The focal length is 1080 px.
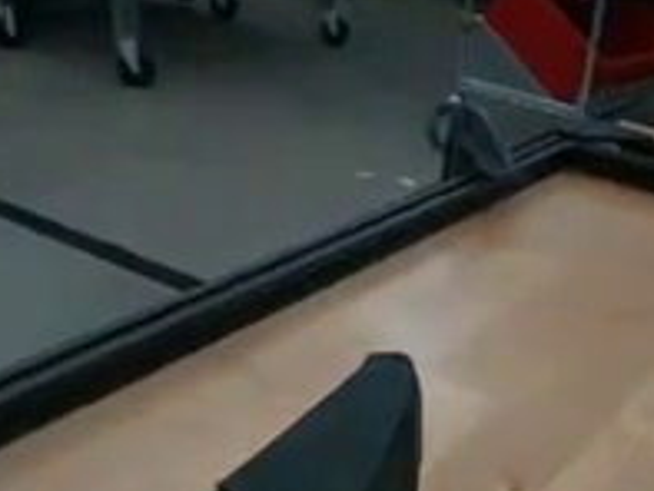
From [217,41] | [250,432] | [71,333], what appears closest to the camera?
[250,432]

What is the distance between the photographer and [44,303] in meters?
2.078

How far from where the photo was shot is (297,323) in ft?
1.750

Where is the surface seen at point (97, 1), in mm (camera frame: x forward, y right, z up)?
(4076, -826, 900)

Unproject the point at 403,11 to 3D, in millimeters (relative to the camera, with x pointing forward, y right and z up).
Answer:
(4804, 353, 1050)

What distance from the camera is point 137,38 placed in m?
3.518

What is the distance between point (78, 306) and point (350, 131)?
4.268 feet

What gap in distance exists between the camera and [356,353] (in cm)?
51.2

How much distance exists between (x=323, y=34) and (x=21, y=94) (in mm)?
1370

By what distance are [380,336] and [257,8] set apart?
4202mm

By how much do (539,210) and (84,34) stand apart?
3.410m

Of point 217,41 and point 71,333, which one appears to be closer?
point 71,333

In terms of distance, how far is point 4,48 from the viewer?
3684 millimetres

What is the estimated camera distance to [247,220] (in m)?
2.515

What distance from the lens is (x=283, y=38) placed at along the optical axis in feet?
13.608

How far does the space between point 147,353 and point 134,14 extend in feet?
10.333

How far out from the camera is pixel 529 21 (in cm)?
301.9

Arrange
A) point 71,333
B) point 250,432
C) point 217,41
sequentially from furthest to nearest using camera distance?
point 217,41 > point 71,333 > point 250,432

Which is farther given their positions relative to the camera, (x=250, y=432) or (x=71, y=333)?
(x=71, y=333)

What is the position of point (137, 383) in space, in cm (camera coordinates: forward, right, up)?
(47.3, -7.8, -5.8)

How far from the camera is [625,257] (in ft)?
2.136

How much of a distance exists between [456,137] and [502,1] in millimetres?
2455
